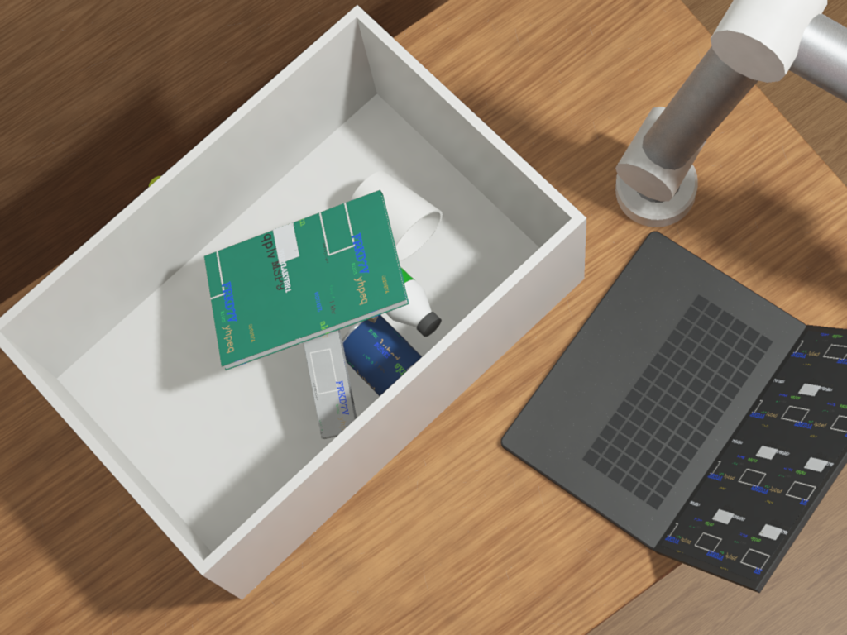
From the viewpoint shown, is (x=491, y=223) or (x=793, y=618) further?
(x=793, y=618)

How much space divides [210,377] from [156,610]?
12.02 inches

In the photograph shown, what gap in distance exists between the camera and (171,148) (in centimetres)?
274.1

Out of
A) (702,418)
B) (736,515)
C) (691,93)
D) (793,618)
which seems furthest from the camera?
(793,618)

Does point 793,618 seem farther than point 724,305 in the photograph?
Yes

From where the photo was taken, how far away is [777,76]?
148.7 cm

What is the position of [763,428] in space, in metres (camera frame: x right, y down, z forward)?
(0.414, 0.135, 1.870)

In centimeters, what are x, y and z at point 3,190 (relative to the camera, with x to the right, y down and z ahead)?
(-68.7, -20.8, 251.8)

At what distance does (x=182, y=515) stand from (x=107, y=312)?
0.281 metres

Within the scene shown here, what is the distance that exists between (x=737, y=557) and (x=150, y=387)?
782mm

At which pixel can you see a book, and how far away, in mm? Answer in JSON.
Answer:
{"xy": [304, 280], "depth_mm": 1874}

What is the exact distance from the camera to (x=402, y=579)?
190.9 cm

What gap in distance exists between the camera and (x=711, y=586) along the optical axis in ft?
8.640

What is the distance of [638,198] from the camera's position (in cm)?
199.5

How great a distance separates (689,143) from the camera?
5.823 ft

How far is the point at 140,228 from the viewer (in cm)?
189.0

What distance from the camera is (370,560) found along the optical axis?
75.56 inches

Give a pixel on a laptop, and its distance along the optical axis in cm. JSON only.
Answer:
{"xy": [693, 416], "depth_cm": 192.5}

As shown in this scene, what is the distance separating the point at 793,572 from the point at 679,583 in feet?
0.639
